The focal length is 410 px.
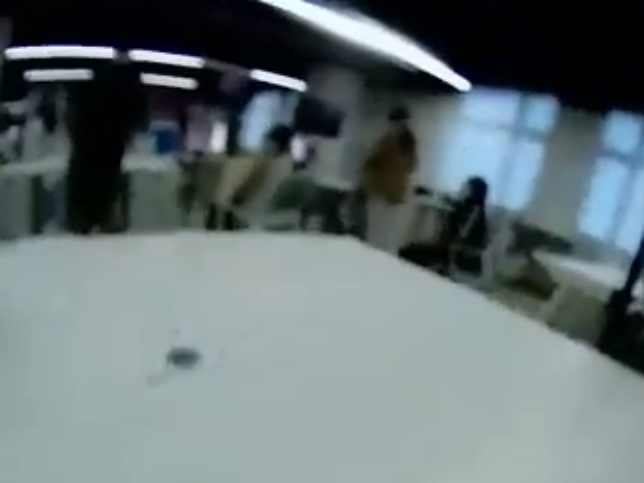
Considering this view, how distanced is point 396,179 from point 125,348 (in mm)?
3277

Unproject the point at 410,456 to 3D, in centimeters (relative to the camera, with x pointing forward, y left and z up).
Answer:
(31.5, -7.1, -18.8)

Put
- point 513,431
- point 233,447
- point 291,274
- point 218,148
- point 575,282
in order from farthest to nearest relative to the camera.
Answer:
point 218,148 → point 575,282 → point 291,274 → point 513,431 → point 233,447

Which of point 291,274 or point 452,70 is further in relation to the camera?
point 452,70

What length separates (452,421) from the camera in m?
0.374

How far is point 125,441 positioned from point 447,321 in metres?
0.558

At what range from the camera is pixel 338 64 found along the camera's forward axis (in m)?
5.751

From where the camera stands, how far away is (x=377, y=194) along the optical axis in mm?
3548

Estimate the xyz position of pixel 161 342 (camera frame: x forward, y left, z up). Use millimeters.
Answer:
(445, 194, -106)

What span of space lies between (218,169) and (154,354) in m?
2.503

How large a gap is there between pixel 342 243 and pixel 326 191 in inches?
106.75

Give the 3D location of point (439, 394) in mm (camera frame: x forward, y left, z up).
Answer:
(427, -131, -176)

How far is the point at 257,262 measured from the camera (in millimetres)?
806

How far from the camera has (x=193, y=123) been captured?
3.197m

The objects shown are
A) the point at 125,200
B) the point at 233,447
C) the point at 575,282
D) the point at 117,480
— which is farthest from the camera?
the point at 125,200

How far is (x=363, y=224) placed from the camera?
3626 mm

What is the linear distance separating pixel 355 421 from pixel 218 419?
0.131 m

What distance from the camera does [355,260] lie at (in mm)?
963

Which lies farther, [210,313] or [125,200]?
[125,200]

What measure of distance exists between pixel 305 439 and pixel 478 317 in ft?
1.685

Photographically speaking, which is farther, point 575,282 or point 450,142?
point 450,142

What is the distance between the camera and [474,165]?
4690mm

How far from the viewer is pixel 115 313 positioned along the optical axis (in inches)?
19.34
